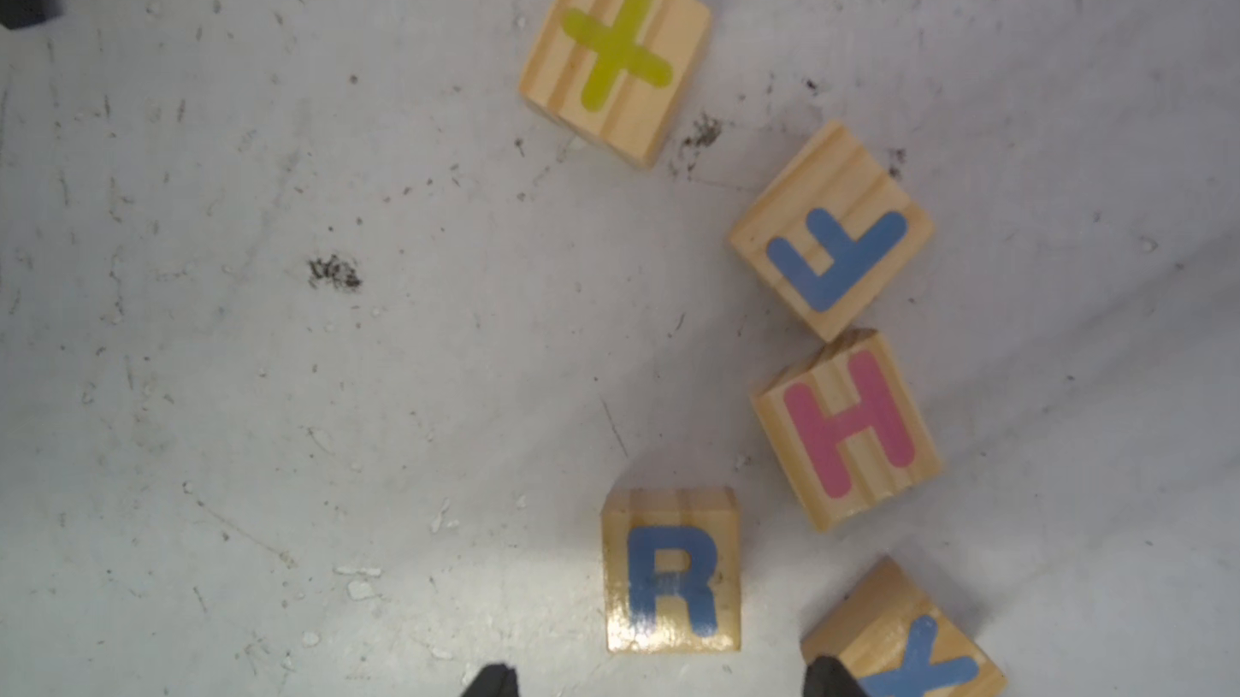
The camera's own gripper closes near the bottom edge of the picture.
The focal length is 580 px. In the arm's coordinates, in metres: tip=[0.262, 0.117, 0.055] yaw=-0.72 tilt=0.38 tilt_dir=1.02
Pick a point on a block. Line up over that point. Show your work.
Block: pixel (627, 29)
Spot straight below the gripper: (667, 604)
Gap right in the picture ≈ -0.008 m
Gap up in the picture ≈ 0.110 m
Picture right, in the arm's axes = (cos(yaw), sin(yaw)) = (cos(-0.72), sin(-0.72)) = (0.752, -0.659)
Picture up, in the arm's axes = (-sin(yaw), cos(yaw)) = (0.659, 0.752)
Move = gap right · picture right + gap up · picture up = -0.008 · (0.752, -0.659) + 0.110 · (0.659, 0.752) = (0.066, 0.088) m
Target = tip + move = (0.262, 0.117) + (0.066, 0.088) = (0.328, 0.205) m
Distance to move = √(0.066² + 0.088²) = 0.110 m
Lined up to begin with (within 0.02 m)? 0.110 ≥ 0.02, so no
